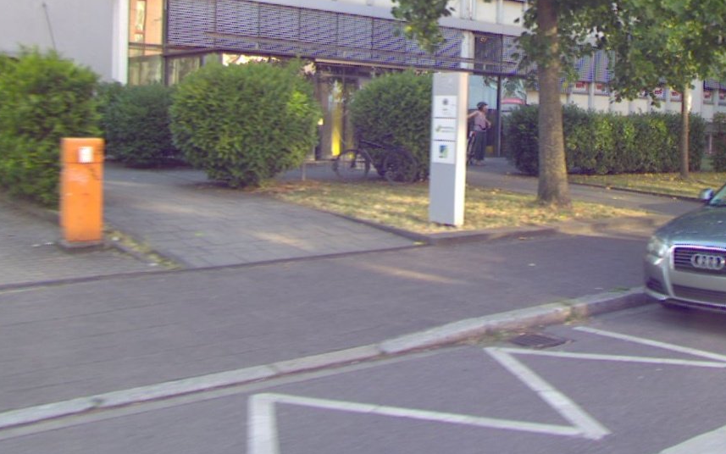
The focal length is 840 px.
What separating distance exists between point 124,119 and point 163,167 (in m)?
1.24

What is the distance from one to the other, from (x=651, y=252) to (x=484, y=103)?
68.2ft

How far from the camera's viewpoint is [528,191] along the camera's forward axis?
15.4 meters

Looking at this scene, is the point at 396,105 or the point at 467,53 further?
the point at 467,53

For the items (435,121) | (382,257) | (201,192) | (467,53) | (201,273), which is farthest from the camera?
(467,53)

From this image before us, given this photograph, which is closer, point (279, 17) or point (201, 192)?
point (201, 192)

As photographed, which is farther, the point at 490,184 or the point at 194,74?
the point at 490,184

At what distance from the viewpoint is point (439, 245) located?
10.1m

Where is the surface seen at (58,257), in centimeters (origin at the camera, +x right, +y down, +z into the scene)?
(-311, 29, 884)

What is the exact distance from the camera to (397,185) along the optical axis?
51.9 feet

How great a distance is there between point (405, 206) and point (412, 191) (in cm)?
202

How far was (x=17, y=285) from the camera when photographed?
7.55m

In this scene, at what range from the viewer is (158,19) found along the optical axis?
23.6m

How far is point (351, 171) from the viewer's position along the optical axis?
61.1ft

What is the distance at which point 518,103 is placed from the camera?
66.2 ft

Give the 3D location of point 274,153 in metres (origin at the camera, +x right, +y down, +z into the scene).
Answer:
(-1.46, -1.18, 13.97)

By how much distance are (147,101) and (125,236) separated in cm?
885

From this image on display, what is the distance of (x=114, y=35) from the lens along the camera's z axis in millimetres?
22682

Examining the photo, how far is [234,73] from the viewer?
13730 millimetres

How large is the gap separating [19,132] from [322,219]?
420 centimetres

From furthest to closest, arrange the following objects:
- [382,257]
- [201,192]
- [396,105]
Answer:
[396,105], [201,192], [382,257]

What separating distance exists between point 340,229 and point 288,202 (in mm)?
2219

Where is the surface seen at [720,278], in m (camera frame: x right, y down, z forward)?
(2.88, 0.40, 6.72)
